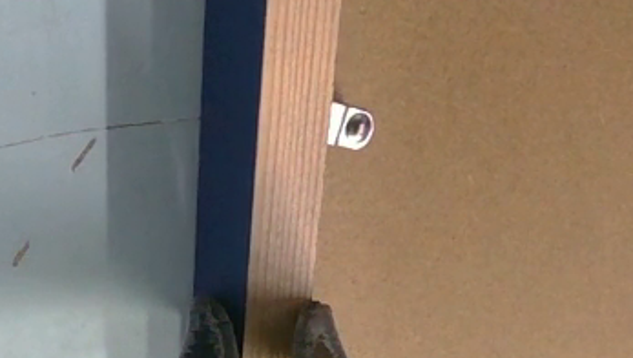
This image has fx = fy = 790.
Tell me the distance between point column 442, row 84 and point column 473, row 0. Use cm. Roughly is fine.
They're about 2 cm apart.
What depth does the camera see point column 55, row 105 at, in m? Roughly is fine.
0.12 m, roughly.
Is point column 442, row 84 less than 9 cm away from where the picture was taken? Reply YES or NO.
NO
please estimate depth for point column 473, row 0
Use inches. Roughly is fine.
Roughly 6 in.
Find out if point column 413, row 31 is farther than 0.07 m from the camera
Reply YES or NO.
YES
